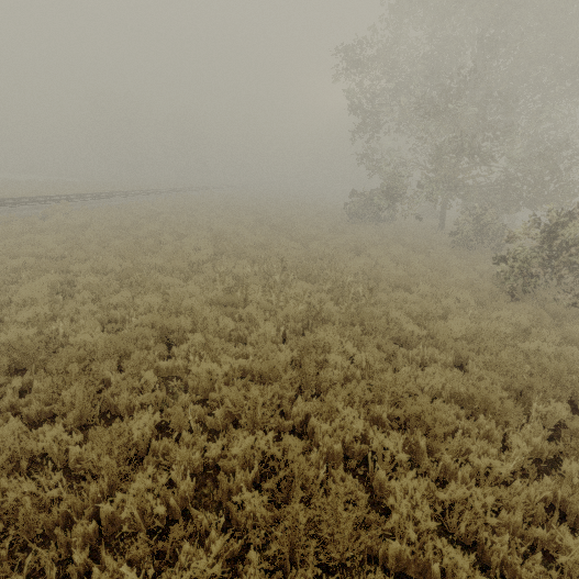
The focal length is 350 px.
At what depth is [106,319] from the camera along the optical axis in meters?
8.01

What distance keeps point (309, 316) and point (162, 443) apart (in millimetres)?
4691

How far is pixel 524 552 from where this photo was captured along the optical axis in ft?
11.9

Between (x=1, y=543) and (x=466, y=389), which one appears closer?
(x=1, y=543)

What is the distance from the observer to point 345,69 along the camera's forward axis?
2171cm

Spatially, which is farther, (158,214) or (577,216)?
(158,214)

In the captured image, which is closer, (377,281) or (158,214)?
(377,281)

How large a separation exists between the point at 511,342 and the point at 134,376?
8.06 meters

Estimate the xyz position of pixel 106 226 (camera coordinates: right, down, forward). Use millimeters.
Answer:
(-9250, -3140, 17856)

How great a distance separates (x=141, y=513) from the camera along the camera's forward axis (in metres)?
3.55

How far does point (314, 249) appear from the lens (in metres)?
16.0

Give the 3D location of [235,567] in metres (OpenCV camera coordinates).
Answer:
(-0.52, 2.68, 3.31)

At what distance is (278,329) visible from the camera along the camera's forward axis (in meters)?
8.19

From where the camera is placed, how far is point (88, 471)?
3860 mm

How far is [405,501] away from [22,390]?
5.90m

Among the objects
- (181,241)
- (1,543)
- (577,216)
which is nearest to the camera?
(1,543)

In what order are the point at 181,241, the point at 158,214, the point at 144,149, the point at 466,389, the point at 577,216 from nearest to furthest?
the point at 466,389 → the point at 577,216 → the point at 181,241 → the point at 158,214 → the point at 144,149

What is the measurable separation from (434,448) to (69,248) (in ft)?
42.0

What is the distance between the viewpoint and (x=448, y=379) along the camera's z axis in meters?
6.12

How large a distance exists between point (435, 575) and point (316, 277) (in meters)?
9.32

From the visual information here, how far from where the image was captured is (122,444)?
13.5ft

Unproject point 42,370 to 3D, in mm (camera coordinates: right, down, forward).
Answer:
(-3833, 1266, 5424)

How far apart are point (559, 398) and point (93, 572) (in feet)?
24.1
